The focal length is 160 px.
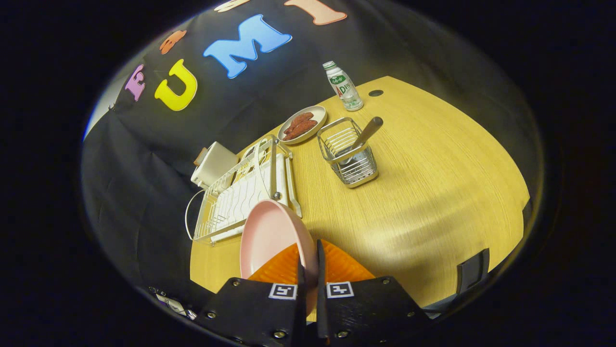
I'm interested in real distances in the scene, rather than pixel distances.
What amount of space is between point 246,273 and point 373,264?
194 mm

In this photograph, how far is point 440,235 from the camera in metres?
0.142

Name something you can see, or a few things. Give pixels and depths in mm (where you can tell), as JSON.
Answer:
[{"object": "desk", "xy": [423, 192], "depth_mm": 196}, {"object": "pink plate", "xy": [269, 236], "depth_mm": 210}, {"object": "white dish rack", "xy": [241, 197], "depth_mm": 476}, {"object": "wire basket", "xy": [349, 154]}]

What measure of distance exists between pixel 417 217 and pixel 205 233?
0.630 metres

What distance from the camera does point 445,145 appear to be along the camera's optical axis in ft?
0.692

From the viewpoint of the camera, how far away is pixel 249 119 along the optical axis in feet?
2.182

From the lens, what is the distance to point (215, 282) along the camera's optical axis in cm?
31.5

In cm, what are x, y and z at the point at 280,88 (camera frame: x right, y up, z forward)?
(-13.9, 45.1, 56.7)

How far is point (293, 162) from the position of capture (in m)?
0.451

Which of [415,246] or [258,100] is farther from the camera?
[258,100]

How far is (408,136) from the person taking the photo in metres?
0.277

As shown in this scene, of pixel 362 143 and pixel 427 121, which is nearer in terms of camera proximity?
pixel 362 143

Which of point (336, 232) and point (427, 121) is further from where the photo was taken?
point (427, 121)

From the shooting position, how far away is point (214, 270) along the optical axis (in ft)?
1.164

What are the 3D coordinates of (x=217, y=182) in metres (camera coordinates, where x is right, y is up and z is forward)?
(-0.381, -0.015, 0.551)

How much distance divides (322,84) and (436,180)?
0.621 metres

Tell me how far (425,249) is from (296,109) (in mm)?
734

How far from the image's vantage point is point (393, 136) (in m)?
0.302
